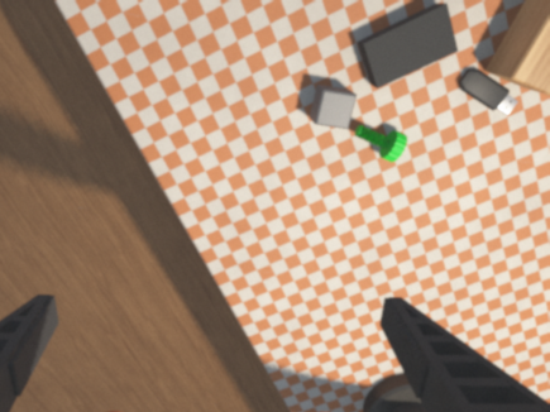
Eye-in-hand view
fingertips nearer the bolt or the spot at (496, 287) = the bolt
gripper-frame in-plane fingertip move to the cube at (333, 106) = 0.083 m right; 0.014 m up
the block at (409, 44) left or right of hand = right
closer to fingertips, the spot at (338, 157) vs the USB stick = the spot at (338, 157)
